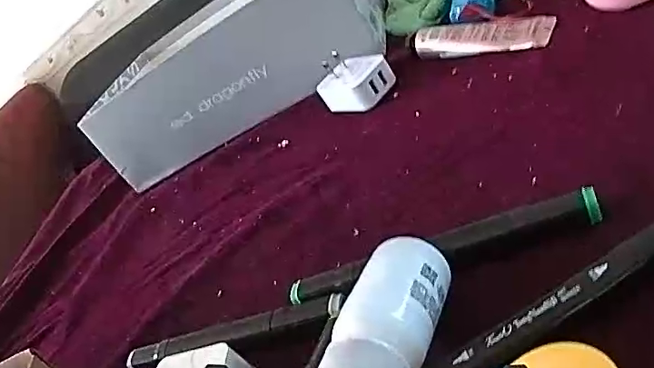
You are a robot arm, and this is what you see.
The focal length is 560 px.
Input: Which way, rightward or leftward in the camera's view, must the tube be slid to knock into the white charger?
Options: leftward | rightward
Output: leftward
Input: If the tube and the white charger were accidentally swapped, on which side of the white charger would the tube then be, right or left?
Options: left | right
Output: left
